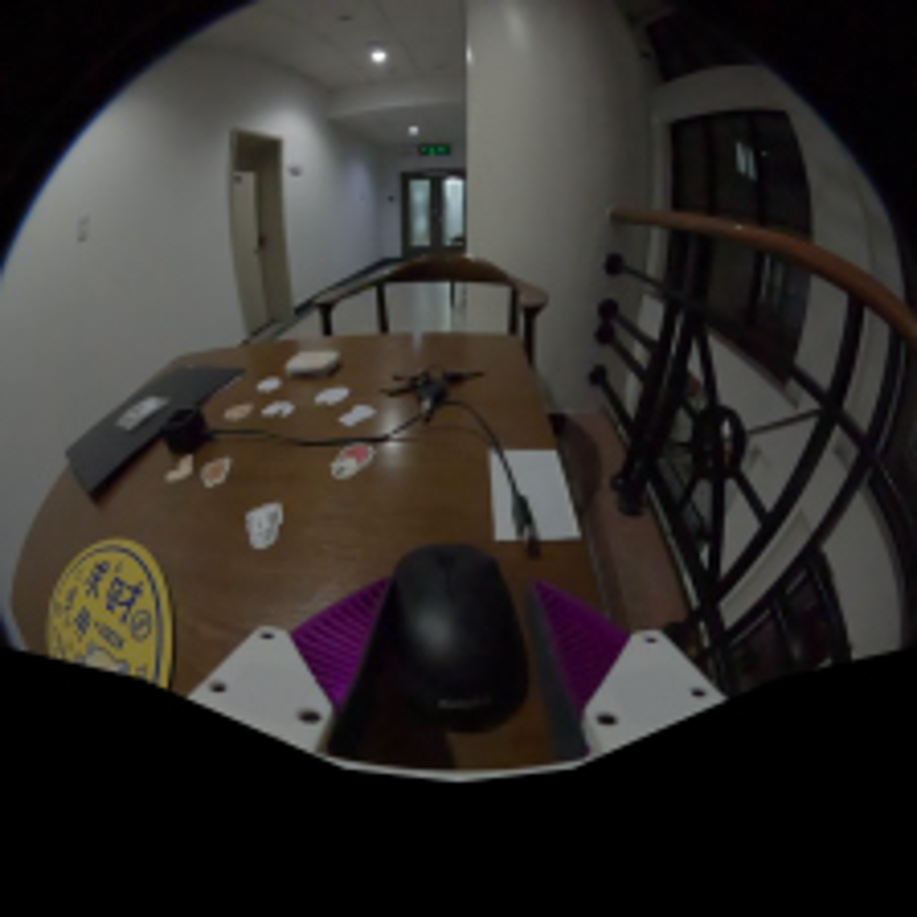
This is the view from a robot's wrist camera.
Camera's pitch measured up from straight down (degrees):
53
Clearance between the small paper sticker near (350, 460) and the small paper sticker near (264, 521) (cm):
5.2
